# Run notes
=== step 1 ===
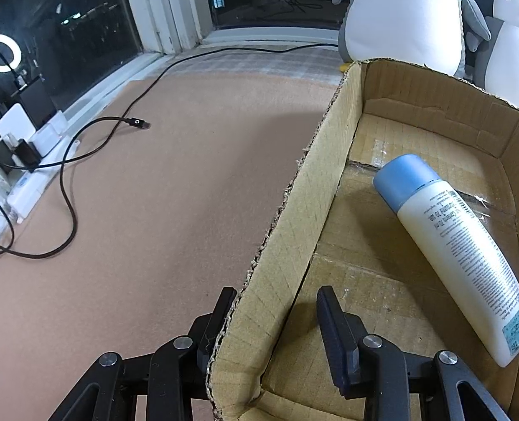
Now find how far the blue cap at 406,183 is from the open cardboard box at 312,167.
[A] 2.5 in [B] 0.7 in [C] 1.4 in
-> [A]
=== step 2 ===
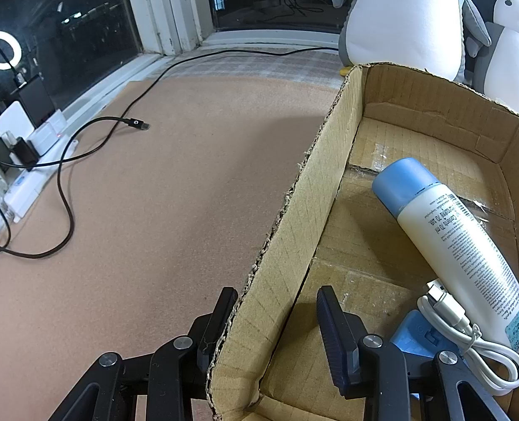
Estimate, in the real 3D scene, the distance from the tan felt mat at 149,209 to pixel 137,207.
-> 0.6 in.
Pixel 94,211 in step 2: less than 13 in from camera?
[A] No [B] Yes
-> [B]
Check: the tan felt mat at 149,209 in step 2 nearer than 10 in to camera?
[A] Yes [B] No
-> [A]
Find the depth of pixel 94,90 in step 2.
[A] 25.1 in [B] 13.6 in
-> [B]
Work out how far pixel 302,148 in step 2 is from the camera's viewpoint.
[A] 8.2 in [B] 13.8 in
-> [A]
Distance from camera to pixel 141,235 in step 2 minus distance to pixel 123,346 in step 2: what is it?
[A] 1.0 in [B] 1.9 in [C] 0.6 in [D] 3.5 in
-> [B]
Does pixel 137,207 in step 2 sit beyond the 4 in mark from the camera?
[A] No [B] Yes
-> [B]
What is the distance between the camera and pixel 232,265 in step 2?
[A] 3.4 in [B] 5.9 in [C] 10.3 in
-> [B]
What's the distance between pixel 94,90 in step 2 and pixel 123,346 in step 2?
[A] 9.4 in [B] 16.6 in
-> [B]
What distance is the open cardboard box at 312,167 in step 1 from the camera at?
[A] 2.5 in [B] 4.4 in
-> [B]
